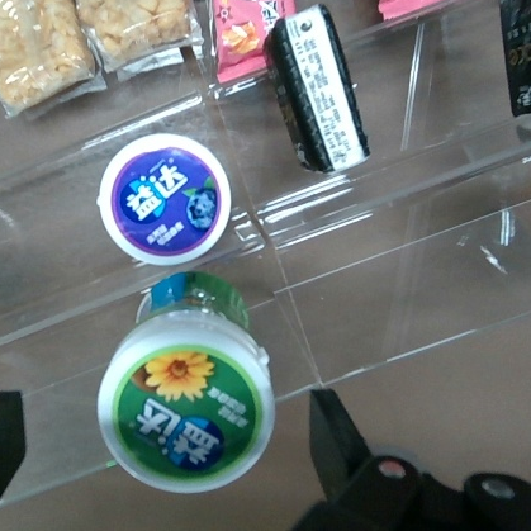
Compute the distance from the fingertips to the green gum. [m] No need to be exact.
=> approximately 0.01 m
